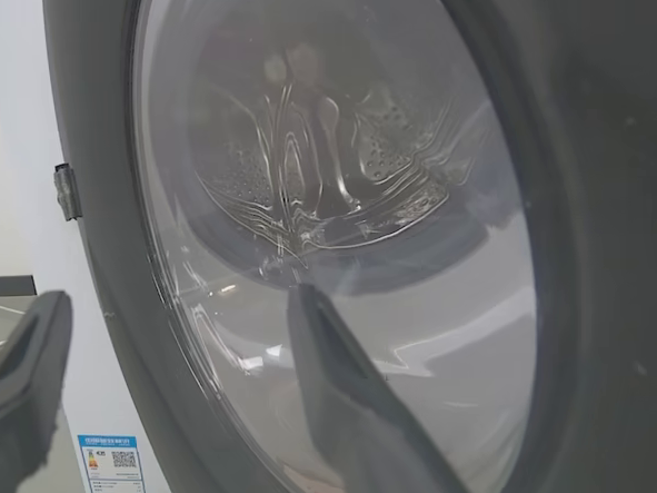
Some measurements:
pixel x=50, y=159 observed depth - 17 in
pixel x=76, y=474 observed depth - 27 in
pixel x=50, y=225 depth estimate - 18 in
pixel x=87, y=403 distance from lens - 22 in
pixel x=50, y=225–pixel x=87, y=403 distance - 9 in
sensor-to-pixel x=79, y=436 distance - 22 in
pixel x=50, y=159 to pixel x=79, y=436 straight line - 13 in
